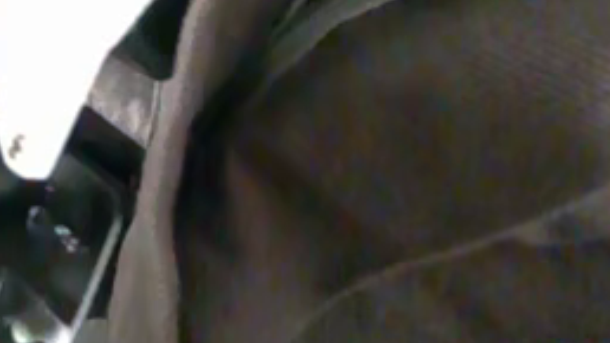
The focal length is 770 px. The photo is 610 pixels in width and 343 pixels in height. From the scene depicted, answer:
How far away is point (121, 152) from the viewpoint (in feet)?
0.60

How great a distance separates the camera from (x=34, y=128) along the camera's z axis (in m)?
0.17

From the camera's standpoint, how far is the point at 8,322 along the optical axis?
0.17 m

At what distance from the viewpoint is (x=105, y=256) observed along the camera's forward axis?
161mm

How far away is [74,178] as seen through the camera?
0.545ft

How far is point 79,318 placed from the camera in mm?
161

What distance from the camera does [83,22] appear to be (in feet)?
0.53
